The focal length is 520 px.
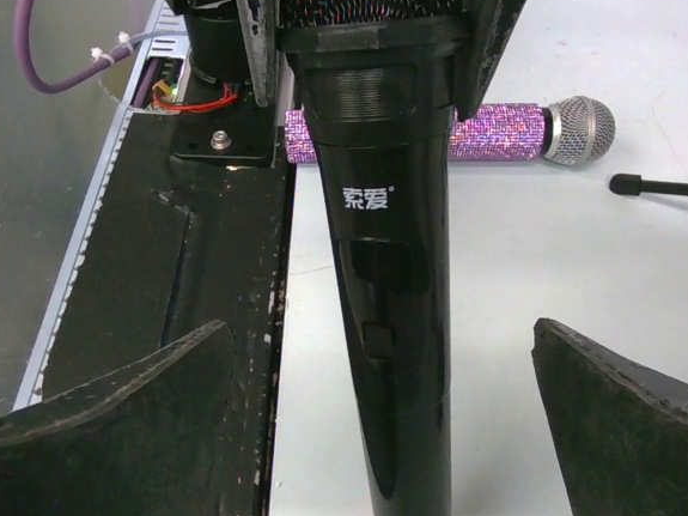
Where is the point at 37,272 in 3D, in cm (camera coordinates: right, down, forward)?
(-18.3, 0.9, 32.2)

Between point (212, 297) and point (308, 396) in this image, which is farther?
point (212, 297)

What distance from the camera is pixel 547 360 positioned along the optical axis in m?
0.13

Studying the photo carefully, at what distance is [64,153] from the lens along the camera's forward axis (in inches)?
14.81

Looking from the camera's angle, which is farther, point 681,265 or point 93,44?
point 93,44

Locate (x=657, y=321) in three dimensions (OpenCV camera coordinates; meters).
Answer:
(0.204, 0.041, 0.317)

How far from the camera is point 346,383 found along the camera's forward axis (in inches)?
11.51

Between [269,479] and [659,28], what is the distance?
21.82 inches

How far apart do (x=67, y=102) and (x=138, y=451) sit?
0.39 m

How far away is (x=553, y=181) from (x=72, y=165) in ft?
1.13

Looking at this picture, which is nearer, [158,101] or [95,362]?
[95,362]

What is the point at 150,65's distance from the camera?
1.436ft

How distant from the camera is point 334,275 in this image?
0.33 metres

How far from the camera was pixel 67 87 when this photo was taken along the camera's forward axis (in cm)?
38.2

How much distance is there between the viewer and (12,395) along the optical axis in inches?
11.06

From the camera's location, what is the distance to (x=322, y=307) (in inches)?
12.52

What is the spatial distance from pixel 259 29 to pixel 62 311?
0.820ft

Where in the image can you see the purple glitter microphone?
[497, 131]
